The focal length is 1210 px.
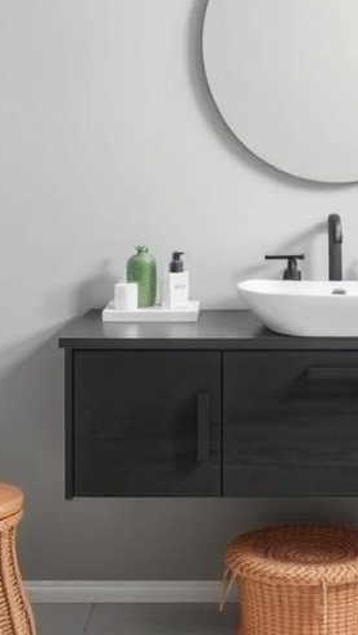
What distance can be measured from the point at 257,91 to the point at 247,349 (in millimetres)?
735

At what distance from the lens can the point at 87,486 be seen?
286 centimetres

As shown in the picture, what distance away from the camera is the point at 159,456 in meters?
2.85

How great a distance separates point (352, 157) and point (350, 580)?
3.48 ft

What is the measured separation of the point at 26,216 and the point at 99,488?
78cm

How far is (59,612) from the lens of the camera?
3274 millimetres

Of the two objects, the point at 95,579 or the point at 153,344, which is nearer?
the point at 153,344

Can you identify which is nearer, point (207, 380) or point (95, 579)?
point (207, 380)

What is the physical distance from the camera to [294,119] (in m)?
3.12

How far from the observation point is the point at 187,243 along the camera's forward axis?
320cm

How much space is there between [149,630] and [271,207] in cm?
112

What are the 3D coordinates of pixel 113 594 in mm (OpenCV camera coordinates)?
(-173, 738, 3330)

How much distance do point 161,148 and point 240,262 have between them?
367 millimetres

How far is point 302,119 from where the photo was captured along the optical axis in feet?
10.2

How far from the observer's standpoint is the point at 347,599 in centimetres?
288

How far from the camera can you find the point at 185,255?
3.21 meters

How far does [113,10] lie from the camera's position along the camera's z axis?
3134mm

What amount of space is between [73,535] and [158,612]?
0.30 meters

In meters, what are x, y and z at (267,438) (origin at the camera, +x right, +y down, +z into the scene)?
(0.20, 0.28, 2.83)

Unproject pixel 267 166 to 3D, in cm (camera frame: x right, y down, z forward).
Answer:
(23, -40, 317)
